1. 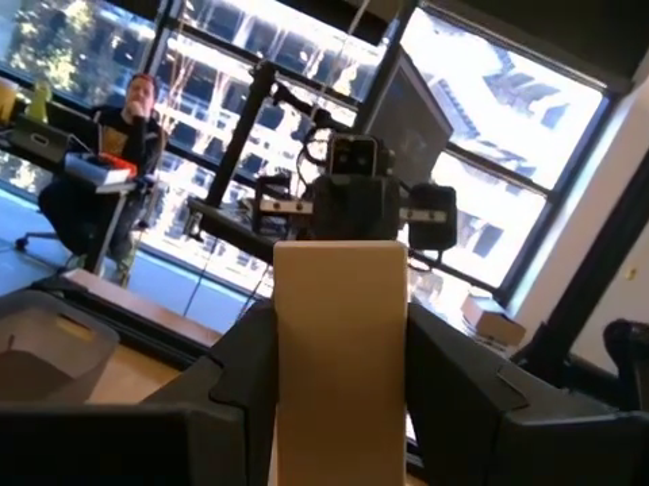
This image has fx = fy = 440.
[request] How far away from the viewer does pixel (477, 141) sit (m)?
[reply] ~3.55 m.
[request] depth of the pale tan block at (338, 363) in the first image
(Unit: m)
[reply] ~0.09 m.
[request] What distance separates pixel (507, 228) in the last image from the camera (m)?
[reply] ~3.64 m.
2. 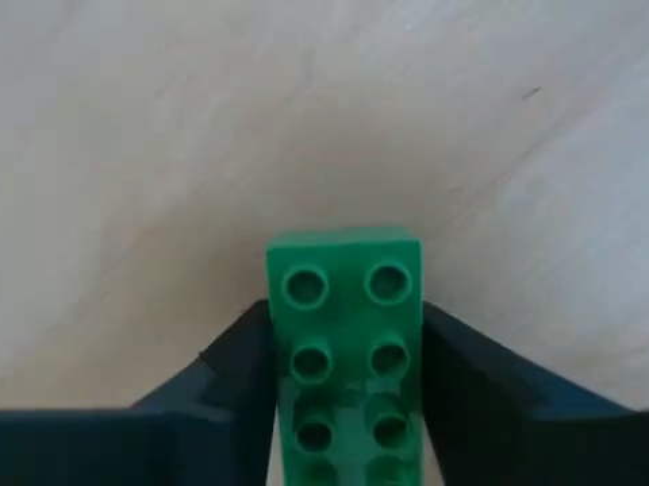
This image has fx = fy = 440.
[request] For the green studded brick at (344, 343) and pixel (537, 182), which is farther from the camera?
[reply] Pixel (537, 182).
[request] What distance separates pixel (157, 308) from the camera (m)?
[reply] ~0.11 m.
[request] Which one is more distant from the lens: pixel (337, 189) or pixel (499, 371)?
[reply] Pixel (337, 189).
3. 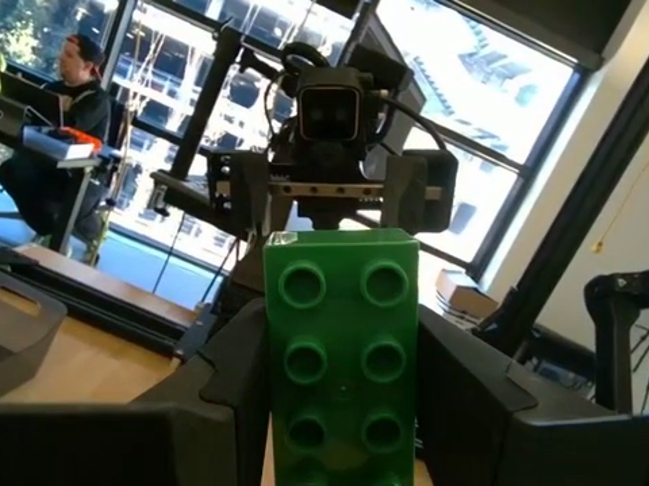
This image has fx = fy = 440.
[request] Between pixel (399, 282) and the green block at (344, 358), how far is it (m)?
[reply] ~0.02 m.
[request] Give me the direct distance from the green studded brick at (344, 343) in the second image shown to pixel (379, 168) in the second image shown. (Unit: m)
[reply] ~0.04 m.
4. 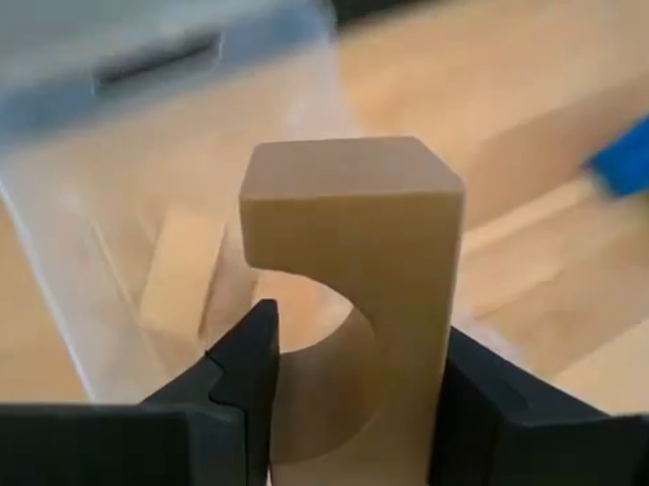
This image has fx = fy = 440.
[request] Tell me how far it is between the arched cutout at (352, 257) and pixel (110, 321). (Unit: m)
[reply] ~0.19 m.
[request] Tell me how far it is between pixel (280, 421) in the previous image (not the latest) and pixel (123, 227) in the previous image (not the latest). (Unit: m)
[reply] ~3.62 m.
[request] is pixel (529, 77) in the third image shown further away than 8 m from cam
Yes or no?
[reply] No.
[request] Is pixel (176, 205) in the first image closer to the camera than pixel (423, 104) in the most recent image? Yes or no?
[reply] No.
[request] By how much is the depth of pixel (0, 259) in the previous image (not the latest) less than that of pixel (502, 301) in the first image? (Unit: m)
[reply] 3.00 m.
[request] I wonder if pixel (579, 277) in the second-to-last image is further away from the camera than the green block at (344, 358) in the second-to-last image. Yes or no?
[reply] Yes.
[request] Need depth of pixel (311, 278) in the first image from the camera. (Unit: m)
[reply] ~0.09 m.
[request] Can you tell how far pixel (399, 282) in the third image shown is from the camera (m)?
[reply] ~0.09 m.
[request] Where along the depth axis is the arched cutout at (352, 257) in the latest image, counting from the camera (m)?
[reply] ~0.06 m.
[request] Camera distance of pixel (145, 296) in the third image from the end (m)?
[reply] ~0.11 m.
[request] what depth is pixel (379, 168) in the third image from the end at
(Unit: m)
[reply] ~0.11 m.
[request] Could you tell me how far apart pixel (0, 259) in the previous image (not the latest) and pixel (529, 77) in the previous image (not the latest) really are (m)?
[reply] ~3.75 m.
